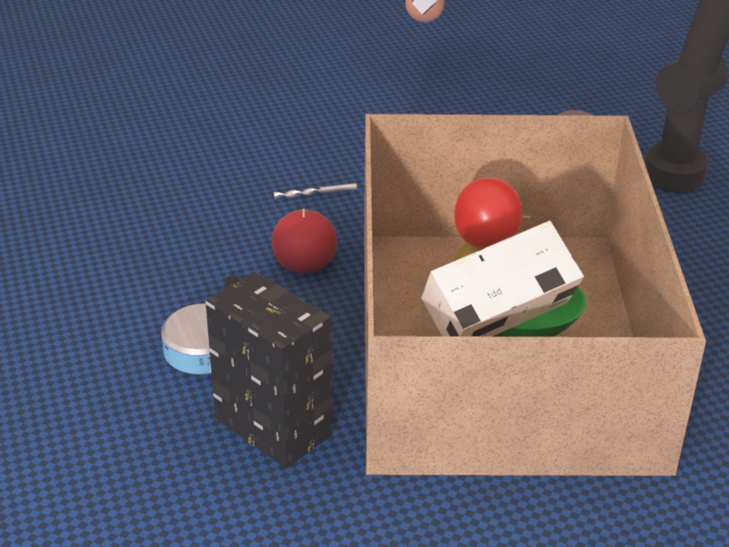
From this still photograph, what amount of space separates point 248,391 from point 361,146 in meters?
0.587

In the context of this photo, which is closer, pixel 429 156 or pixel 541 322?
pixel 541 322

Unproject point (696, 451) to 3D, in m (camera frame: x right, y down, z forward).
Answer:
(0.329, 0.177, 1.245)

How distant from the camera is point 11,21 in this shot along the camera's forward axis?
1.996 m

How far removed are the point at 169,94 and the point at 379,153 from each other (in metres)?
0.478

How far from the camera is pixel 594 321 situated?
1402mm

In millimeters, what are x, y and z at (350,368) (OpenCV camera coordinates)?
(-15, 101, 1339)

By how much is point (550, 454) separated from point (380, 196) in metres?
0.427

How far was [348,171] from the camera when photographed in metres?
1.652

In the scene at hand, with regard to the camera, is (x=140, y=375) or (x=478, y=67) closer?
(x=140, y=375)

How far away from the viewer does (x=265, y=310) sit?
1.170 m

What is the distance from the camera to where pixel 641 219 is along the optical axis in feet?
4.419

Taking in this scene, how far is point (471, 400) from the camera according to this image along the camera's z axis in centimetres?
115.8

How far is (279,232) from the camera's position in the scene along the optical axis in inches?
56.71

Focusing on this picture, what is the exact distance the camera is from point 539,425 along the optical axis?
117.7 cm

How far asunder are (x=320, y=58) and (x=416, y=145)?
1.652 ft
